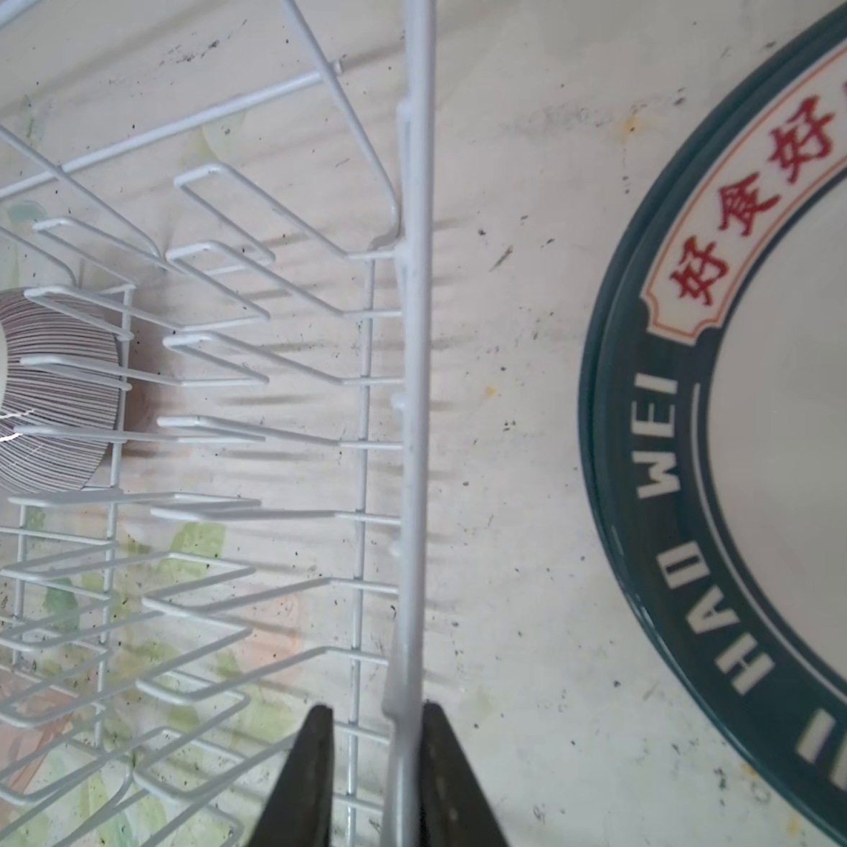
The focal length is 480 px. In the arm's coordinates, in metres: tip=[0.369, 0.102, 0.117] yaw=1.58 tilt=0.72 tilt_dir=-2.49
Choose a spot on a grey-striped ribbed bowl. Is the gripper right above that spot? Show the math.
Grey-striped ribbed bowl: pixel (29, 464)
Where the gripper would land: (491, 616)
Offset right in the picture ≈ -0.213 m
Offset up in the picture ≈ 0.060 m
Picture right, in the arm's axes = (cos(yaw), sin(yaw)) = (cos(1.58), sin(1.58)) = (-0.009, 1.000)
Picture up, in the arm's axes = (-sin(yaw), cos(yaw)) = (-1.000, -0.009)
Move = offset right × picture right + offset up × picture up = -0.213 × (-0.009, 1.000) + 0.060 × (-1.000, -0.009) = (-0.058, -0.214) m
New position = tip + move = (0.369, 0.102) + (-0.058, -0.214) = (0.311, -0.112) m
Length of the move = √((-0.058)² + (-0.214)²) = 0.222 m
Lined up (within 0.02 m)? 0.222 ≥ 0.02, so no
